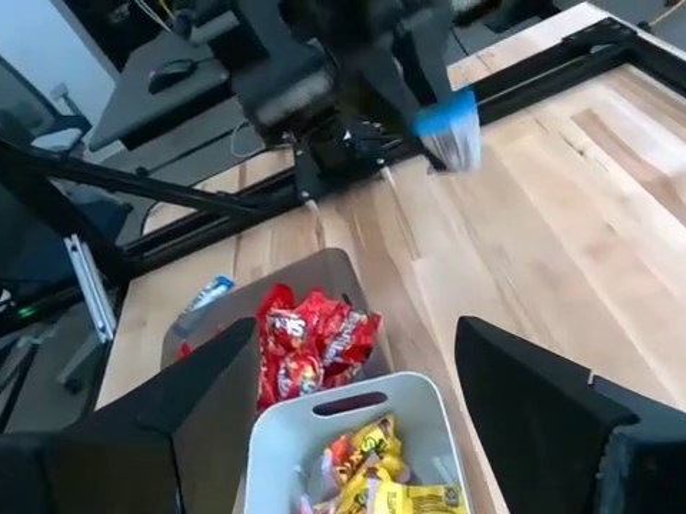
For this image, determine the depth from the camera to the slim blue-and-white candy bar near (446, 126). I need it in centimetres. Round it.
That's 23 centimetres.
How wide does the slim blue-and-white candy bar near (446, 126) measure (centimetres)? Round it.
About 3 centimetres.
